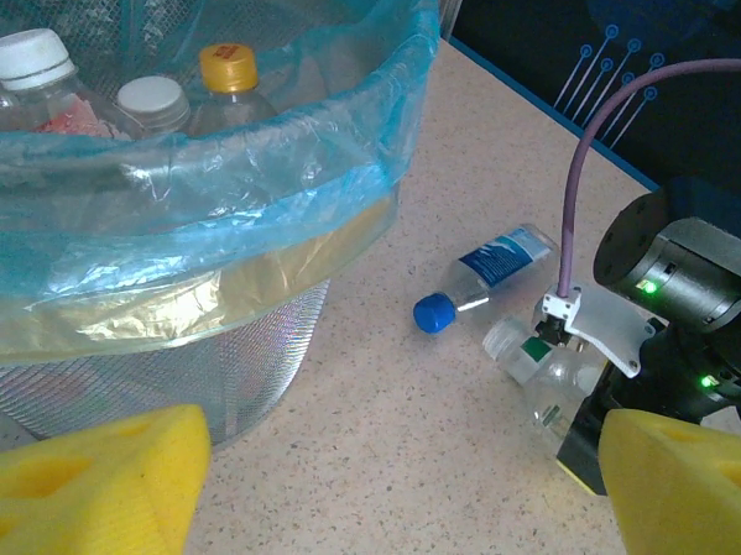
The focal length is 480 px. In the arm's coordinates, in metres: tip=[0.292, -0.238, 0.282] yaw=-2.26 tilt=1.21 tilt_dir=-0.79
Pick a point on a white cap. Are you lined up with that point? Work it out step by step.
White cap: pixel (34, 57)
Where the gripper would land if lowered straight down: below the image
Error right in the image ≈ -0.158 m
Error up in the image ≈ 0.169 m
Image right, in the arm's axes = (cos(yaw), sin(yaw)) = (cos(-2.26), sin(-2.26)) = (-0.636, -0.772)
Image up, in the arm's axes = (-sin(yaw), cos(yaw)) = (0.772, -0.636)
Move = error right · image right + error up · image up = -0.158 · (-0.636, -0.772) + 0.169 · (0.772, -0.636) = (0.231, 0.014) m
New position = tip + move = (0.292, -0.238) + (0.231, 0.014) = (0.523, -0.224) m
Length of the move = √(0.231² + 0.014²) = 0.231 m
Lined up (within 0.02 m)? 0.231 ≥ 0.02, so no
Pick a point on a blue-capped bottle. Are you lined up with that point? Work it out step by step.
Blue-capped bottle: pixel (499, 279)
Where the gripper would land if lowered straight down: below the image
Error right in the image ≈ 0.137 m
Error up in the image ≈ 0.225 m
Image right, in the arm's axes = (cos(yaw), sin(yaw)) = (cos(-2.26), sin(-2.26)) = (-0.636, -0.772)
Image up, in the arm's axes = (-sin(yaw), cos(yaw)) = (0.772, -0.636)
Move = error right · image right + error up · image up = 0.137 · (-0.636, -0.772) + 0.225 · (0.772, -0.636) = (0.087, -0.249) m
New position = tip + move = (0.292, -0.238) + (0.087, -0.249) = (0.379, -0.487) m
Length of the move = √(0.087² + (-0.249)²) = 0.264 m
Lined up (within 0.02 m)? 0.264 ≥ 0.02, so no
